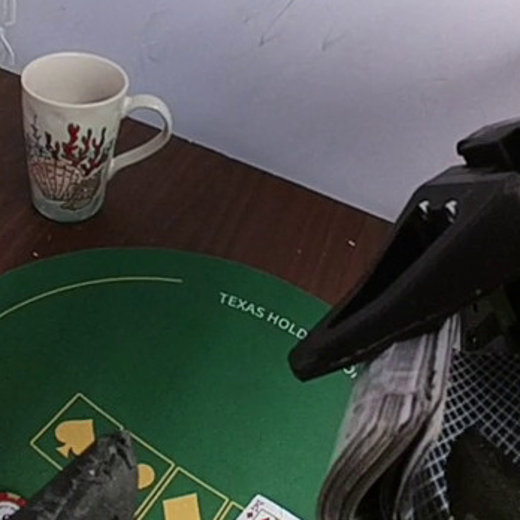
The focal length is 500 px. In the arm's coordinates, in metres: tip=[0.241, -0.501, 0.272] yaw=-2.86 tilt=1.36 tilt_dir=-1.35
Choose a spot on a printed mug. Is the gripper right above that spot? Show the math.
Printed mug: pixel (69, 126)
Where the gripper would land: below the image
Error right in the image ≈ -0.149 m
Error up in the image ≈ 0.287 m
Image right, in the arm's axes = (cos(yaw), sin(yaw)) = (cos(-2.86), sin(-2.86)) = (-0.961, -0.278)
Image up, in the arm's axes = (-sin(yaw), cos(yaw)) = (0.278, -0.961)
Move = error right * image right + error up * image up = -0.149 * (-0.961, -0.278) + 0.287 * (0.278, -0.961) = (0.223, -0.234) m
Goal = tip + move = (0.241, -0.501) + (0.223, -0.234) = (0.464, -0.735) m
Distance to move = sqrt(0.223^2 + (-0.234)^2) = 0.323 m
Lined up (within 0.02 m)? 0.323 >= 0.02, so no
